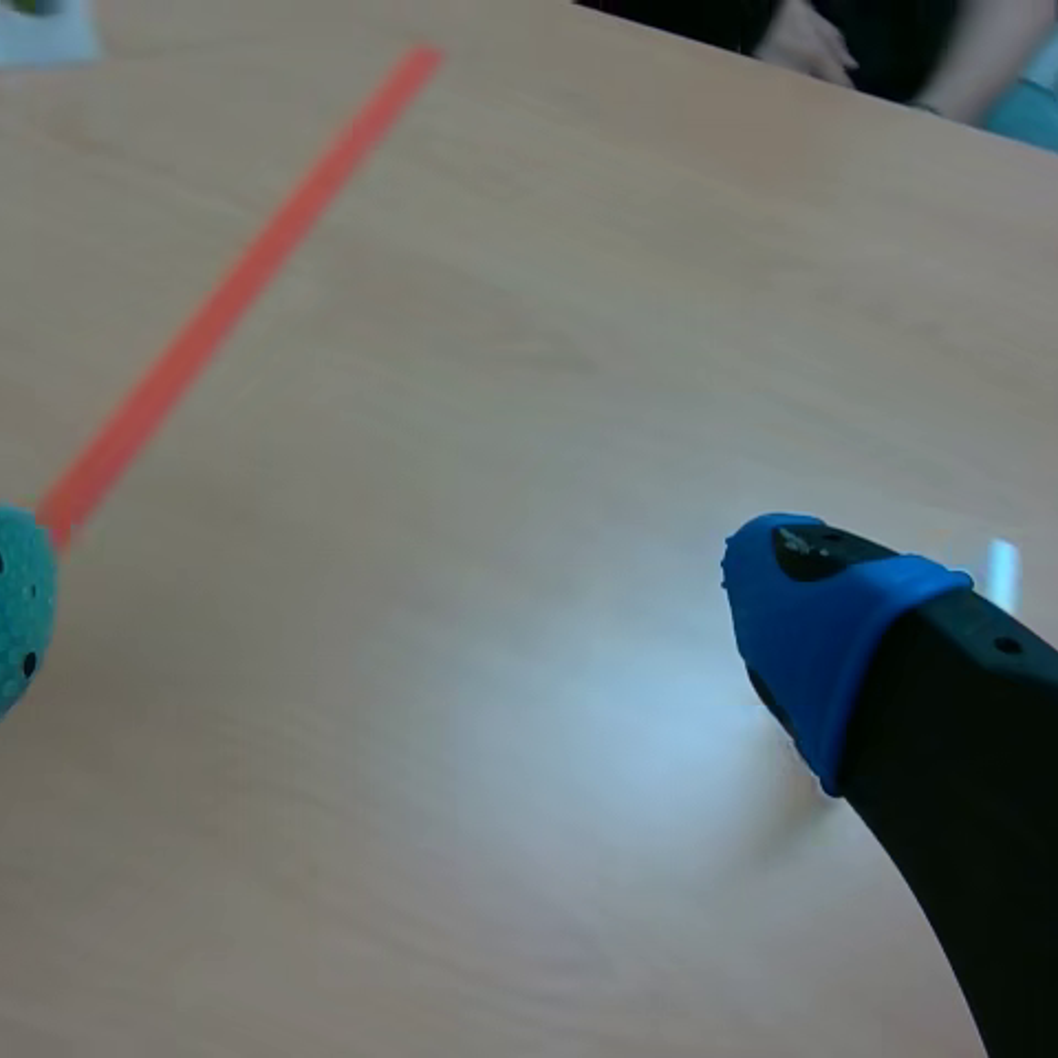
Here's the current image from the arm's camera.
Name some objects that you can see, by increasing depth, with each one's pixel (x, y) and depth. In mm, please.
red tape strip: [84, 486]; 353 mm
white marker: [1001, 587]; 369 mm

